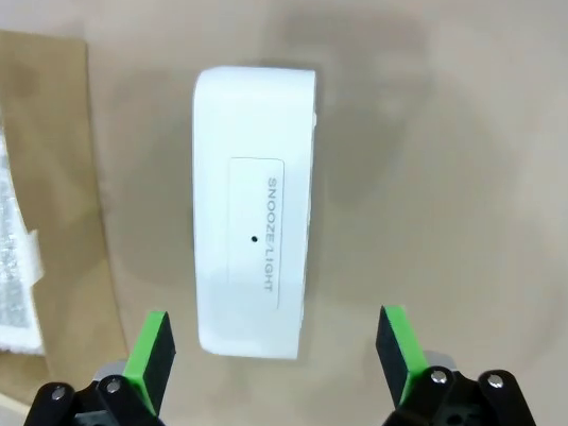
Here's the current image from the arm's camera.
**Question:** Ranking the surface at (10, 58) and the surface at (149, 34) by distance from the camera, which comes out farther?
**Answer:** The surface at (149, 34).

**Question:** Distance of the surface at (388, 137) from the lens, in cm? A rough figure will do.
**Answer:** 21 centimetres.

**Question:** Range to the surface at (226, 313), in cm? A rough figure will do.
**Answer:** 17 centimetres.

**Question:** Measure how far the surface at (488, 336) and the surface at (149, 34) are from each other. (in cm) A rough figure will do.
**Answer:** 29 centimetres.

